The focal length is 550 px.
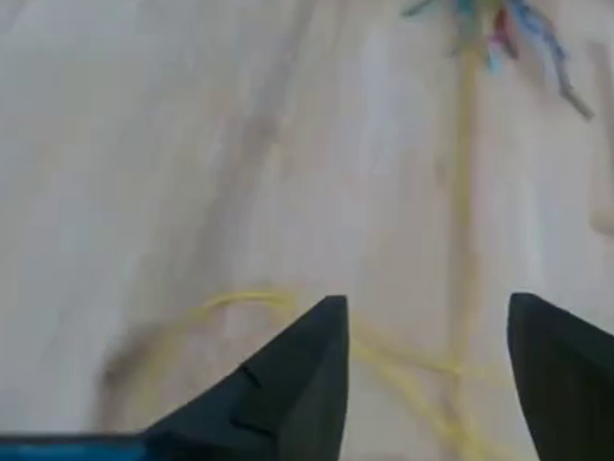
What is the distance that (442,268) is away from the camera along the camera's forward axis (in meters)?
0.25

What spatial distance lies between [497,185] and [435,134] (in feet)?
0.14

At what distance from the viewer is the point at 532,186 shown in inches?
11.51

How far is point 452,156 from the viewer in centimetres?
28.8

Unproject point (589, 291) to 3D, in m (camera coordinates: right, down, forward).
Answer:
(0.144, 0.031, 0.267)

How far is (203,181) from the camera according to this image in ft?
0.80

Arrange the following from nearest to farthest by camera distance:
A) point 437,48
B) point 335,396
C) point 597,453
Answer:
point 597,453 → point 335,396 → point 437,48

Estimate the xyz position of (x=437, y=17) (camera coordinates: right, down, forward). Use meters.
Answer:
(0.083, -0.134, 0.342)

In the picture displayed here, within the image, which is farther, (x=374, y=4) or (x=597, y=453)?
(x=374, y=4)

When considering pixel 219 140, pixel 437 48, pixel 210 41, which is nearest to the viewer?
pixel 219 140

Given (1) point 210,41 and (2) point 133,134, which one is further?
(1) point 210,41

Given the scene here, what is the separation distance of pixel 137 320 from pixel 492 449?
0.15m

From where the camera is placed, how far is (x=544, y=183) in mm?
296

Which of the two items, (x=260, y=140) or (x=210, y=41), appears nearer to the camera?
(x=260, y=140)

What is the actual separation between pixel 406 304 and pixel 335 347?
15.7 cm

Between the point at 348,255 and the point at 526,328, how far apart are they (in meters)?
0.15

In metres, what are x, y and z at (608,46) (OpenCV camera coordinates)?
(0.221, -0.135, 0.381)

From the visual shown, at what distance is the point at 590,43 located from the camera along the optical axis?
377mm

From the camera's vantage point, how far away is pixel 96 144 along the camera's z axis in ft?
0.79

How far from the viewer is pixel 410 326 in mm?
233

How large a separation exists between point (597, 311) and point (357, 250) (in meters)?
0.13

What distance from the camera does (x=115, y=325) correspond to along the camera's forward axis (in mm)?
207

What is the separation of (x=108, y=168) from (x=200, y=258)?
0.05 meters
